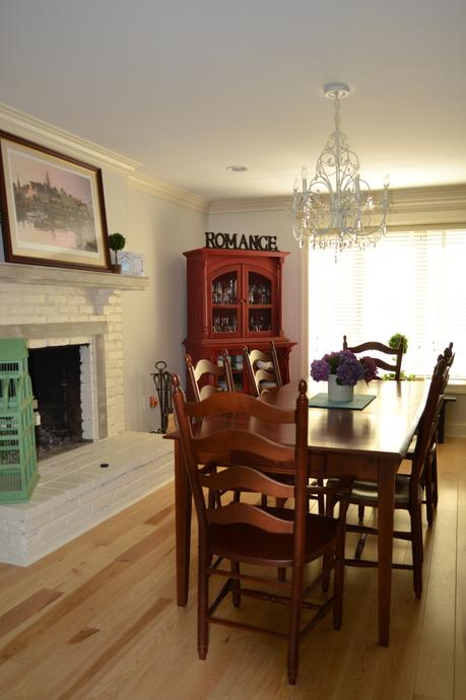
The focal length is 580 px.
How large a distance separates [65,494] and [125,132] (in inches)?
91.5

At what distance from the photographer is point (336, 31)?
2.46m

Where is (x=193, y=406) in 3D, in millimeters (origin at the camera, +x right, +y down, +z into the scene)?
(-140, 200, 2047)

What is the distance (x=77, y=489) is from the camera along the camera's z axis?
3.34m

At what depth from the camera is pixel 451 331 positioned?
226 inches

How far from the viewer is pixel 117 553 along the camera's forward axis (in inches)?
120

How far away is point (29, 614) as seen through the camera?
244cm

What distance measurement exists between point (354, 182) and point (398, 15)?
970mm

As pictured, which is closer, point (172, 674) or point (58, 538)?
point (172, 674)

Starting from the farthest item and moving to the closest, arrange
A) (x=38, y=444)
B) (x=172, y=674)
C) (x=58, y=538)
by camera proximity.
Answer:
1. (x=38, y=444)
2. (x=58, y=538)
3. (x=172, y=674)

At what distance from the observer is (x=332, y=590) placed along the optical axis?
2660 mm

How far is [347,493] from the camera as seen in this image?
2232 millimetres

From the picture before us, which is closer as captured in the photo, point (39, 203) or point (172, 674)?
point (172, 674)

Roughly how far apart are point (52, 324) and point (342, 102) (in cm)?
228

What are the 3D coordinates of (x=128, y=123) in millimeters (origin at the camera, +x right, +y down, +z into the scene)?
(-656, -1423, 3623)

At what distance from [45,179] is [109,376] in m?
1.52

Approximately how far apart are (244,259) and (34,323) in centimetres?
257

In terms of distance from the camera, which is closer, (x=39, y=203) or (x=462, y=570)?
(x=462, y=570)

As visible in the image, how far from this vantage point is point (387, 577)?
86.7 inches

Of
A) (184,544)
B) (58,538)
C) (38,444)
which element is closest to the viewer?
(184,544)

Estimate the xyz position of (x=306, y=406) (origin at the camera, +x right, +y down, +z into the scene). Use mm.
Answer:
(229, 176, 1809)

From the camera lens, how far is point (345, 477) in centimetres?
223

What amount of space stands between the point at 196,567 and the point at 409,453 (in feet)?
4.61
